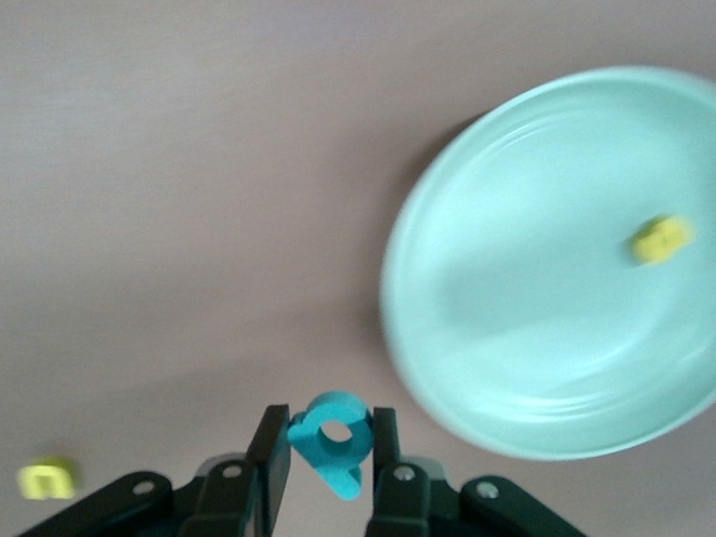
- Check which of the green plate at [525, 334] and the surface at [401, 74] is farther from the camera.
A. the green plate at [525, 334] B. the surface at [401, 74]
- A. the green plate at [525, 334]
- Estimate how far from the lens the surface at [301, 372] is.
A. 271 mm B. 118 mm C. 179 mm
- A. 271 mm
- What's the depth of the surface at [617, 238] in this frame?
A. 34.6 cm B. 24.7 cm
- B. 24.7 cm
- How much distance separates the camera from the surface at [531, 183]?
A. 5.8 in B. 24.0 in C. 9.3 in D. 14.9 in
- C. 9.3 in
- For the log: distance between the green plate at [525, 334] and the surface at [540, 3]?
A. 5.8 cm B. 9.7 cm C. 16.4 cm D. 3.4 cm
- C. 16.4 cm
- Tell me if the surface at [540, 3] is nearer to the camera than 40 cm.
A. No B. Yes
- B. Yes
